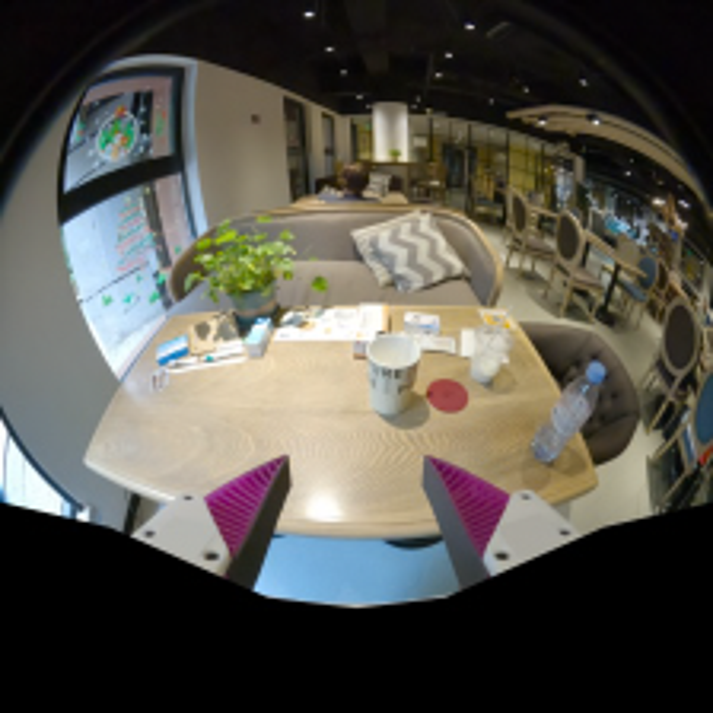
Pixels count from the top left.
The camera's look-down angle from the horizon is 41°.
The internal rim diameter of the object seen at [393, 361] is 83 millimetres.
